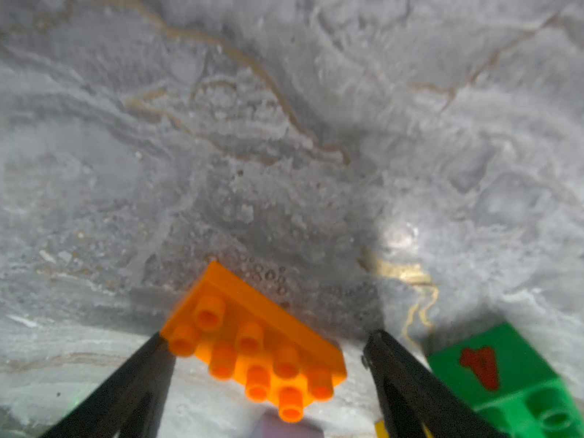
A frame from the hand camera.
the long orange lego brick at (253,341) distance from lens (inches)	3.2
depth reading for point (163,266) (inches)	3.3
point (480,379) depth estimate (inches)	3.6
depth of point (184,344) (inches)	3.2
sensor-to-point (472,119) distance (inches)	2.6
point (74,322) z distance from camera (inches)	3.7
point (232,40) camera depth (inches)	2.2
